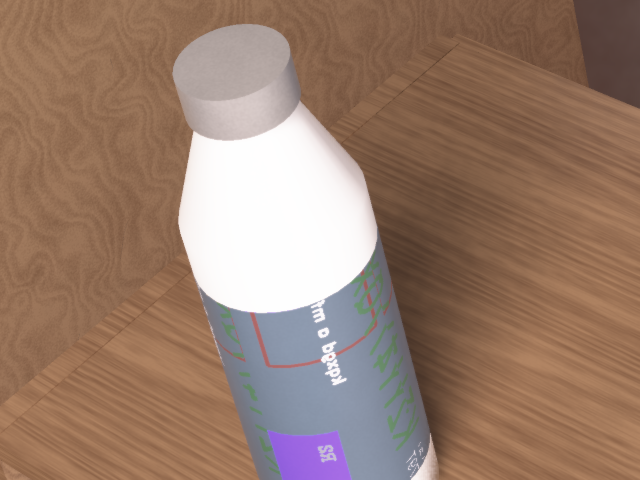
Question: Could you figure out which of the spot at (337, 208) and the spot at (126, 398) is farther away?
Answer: The spot at (126, 398).

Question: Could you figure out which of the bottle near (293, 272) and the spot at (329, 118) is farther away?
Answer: The spot at (329, 118).

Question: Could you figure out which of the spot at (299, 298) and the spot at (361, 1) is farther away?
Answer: The spot at (361, 1).

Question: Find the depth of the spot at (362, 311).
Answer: 73.5 centimeters.

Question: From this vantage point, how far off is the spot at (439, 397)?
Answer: 82.2 centimeters.

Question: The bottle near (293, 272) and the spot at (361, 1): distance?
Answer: 73.5 centimeters.

